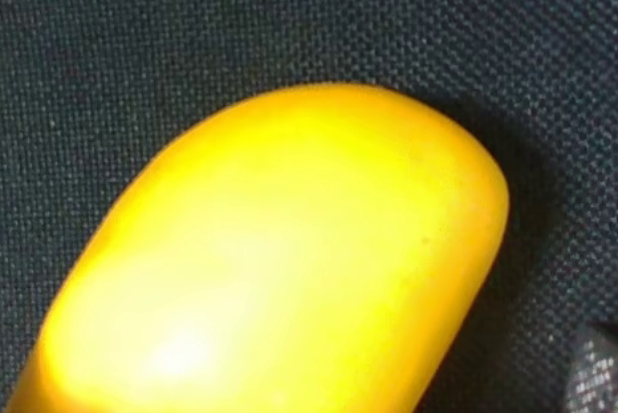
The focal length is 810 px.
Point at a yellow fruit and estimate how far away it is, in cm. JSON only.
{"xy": [265, 302], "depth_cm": 10.8}
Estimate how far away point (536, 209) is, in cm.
15.1
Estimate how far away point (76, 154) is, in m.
0.165
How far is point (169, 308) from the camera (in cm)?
11.0
